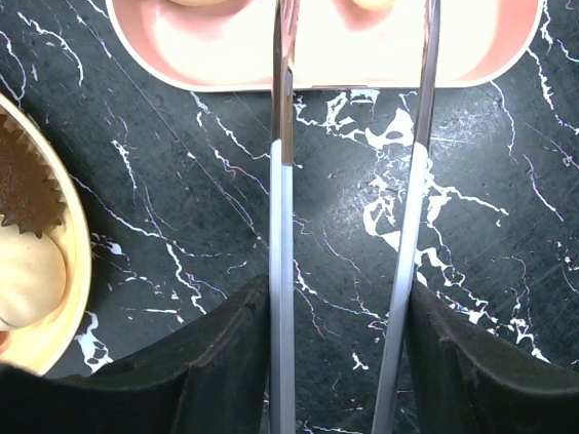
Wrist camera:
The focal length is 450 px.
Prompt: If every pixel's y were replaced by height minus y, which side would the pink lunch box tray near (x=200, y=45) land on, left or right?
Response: left

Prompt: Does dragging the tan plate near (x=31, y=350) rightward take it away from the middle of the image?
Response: no

